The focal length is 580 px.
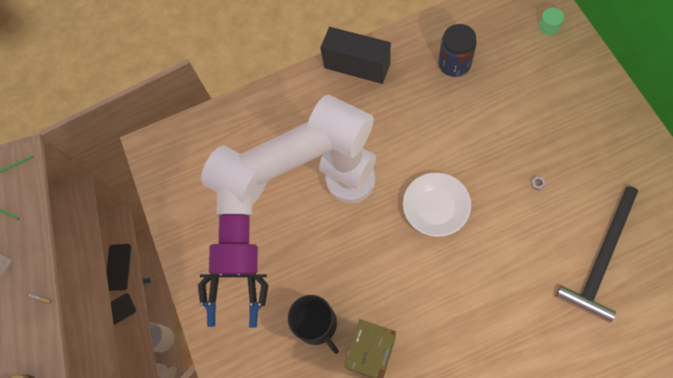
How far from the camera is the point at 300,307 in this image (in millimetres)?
1184

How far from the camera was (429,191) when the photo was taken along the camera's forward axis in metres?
1.264

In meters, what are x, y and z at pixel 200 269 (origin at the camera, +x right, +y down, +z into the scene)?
(-0.293, 0.174, 1.254)

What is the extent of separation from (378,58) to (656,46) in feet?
2.195

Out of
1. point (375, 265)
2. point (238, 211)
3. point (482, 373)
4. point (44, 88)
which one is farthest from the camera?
point (44, 88)

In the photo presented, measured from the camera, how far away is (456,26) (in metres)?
1.276

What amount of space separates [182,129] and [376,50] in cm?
48.9

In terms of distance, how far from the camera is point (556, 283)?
3.869ft

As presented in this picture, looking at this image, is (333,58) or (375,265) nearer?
(375,265)

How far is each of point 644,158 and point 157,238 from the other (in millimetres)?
1075

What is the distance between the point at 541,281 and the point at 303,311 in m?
0.492

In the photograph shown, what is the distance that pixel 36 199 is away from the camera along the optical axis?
141.9 centimetres

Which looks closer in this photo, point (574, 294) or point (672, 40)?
point (574, 294)

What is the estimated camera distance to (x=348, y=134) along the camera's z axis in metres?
0.981

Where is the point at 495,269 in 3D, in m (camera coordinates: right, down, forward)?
(0.328, 0.167, 1.199)

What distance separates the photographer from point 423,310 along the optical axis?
3.885 feet

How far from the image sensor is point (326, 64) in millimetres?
1375
